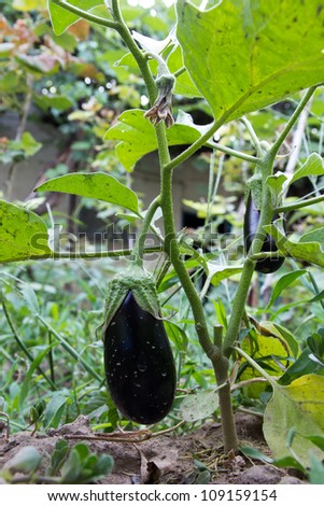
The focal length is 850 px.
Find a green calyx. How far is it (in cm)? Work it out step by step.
Pixel: (137, 289)
Endpoints: (104, 308), (154, 280)
Size in the image = sqrt((154 - 104)**2 + (308 - 280)**2) = 57 px
Physical size ~ 5.7 cm
Depth = focal length * physical size / size in the image = 850 * 5.7 / 57 = 85.0 cm
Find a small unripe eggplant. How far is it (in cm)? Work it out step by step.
Pixel: (138, 360)
Endpoints: (124, 279), (149, 423)
Size in the image = sqrt((149 - 124)**2 + (423 - 279)**2) = 146 px
Physical size ~ 14.4 cm
Depth = focal length * physical size / size in the image = 850 * 14.4 / 146 = 83.8 cm
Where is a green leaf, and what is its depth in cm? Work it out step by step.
Pixel: (146, 135)
Endpoints: (106, 139), (207, 126)
Size in the image = sqrt((207 - 106)**2 + (139 - 126)**2) = 102 px
Physical size ~ 12.1 cm
Depth = focal length * physical size / size in the image = 850 * 12.1 / 102 = 100.8 cm
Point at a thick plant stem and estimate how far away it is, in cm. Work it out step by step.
Pixel: (261, 233)
Endpoints: (226, 355), (310, 88)
Size in the image = sqrt((310 - 226)**2 + (355 - 88)**2) = 280 px
Physical size ~ 30.3 cm
Depth = focal length * physical size / size in the image = 850 * 30.3 / 280 = 92.0 cm
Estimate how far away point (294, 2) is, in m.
0.714
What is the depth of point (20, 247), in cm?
89.0
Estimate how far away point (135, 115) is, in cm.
96.3
